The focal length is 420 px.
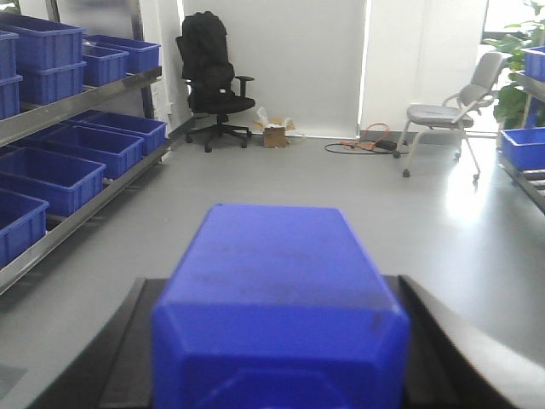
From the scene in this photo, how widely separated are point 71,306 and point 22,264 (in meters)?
0.254

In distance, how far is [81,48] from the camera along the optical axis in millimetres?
1997

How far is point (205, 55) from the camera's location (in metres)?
3.617

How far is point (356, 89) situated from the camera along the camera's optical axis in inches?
149.45

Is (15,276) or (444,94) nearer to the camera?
(15,276)

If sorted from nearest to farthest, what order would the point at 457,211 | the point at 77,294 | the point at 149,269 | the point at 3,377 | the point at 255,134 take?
1. the point at 3,377
2. the point at 77,294
3. the point at 149,269
4. the point at 457,211
5. the point at 255,134

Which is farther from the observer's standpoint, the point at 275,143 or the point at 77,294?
the point at 275,143

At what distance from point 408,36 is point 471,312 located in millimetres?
2561

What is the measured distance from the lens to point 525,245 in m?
2.158

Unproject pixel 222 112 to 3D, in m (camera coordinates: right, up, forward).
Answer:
(-0.424, 0.650, 3.538)

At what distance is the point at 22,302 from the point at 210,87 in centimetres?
227.6

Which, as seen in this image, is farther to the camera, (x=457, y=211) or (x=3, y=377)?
(x=457, y=211)

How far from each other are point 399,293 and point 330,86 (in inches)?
152.68

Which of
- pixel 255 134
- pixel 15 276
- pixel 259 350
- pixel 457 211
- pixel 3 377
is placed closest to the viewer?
pixel 259 350

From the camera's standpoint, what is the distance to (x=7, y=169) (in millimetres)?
2131

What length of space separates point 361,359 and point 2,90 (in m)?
1.852

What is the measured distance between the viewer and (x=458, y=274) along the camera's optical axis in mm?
1927

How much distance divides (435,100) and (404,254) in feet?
6.707

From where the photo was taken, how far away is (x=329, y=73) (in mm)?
3789

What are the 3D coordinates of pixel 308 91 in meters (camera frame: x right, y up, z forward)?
(0.326, 0.906, 3.870)

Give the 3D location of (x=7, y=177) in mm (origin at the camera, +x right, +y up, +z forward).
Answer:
(-1211, 56, 1931)

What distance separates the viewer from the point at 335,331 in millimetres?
68

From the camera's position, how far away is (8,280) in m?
1.580
